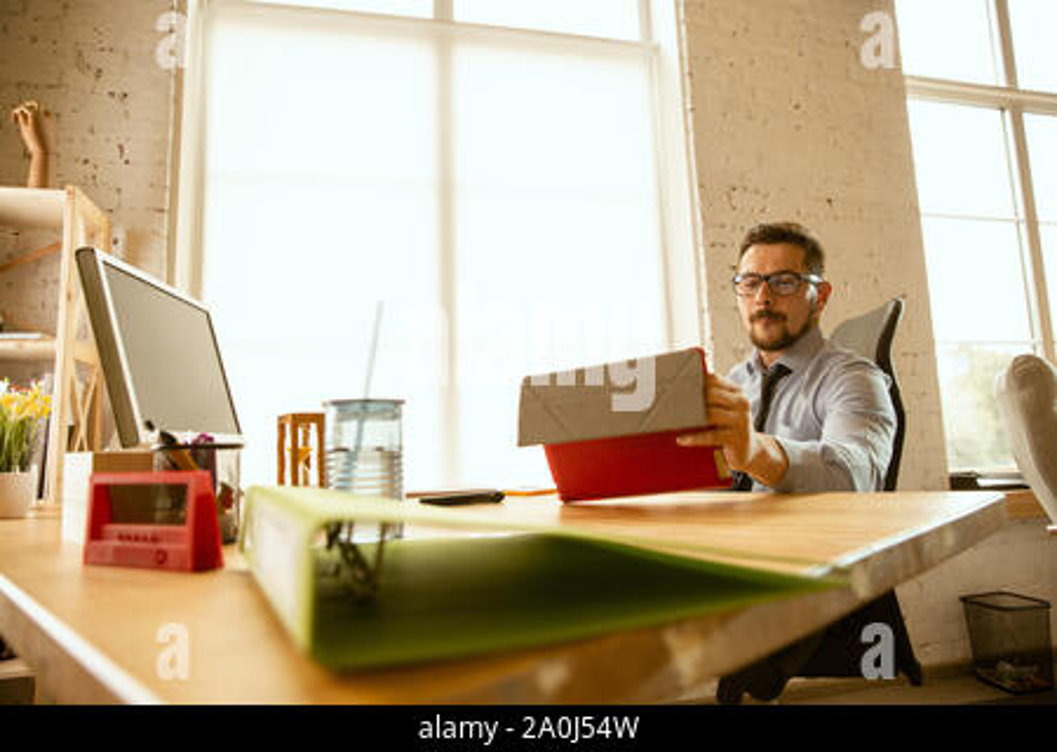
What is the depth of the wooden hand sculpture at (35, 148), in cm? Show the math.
Edge pixels: (26, 101), (45, 188)
Physical size ≈ 27.3 cm
Size in the image = √((45 − 26)² + (188 − 101)²) = 89 px
Focal length ≈ 640 px
Depth = focal length × physical size / size in the image = 640 × 27.3 / 89 = 196.3 cm
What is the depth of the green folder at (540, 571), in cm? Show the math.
Edge pixels: (246, 498), (837, 582)
Physical size ≈ 27.4 cm
Size in the image = √((837 − 246)² + (582 − 498)²) = 597 px
Depth = focal length × physical size / size in the image = 640 × 27.4 / 597 = 29.4 cm
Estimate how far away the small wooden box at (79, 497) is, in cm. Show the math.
Edge pixels: (80, 451), (80, 545)
Physical size ≈ 9.9 cm
Size in the image = 545 − 451 = 94 px
Depth = focal length × physical size / size in the image = 640 × 9.9 / 94 = 67.4 cm
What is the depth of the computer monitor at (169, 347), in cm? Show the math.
Edge pixels: (86, 246), (135, 447)
Physical size ≈ 25.7 cm
Size in the image = √((135 − 86)² + (447 − 246)²) = 207 px
Depth = focal length × physical size / size in the image = 640 × 25.7 / 207 = 79.5 cm
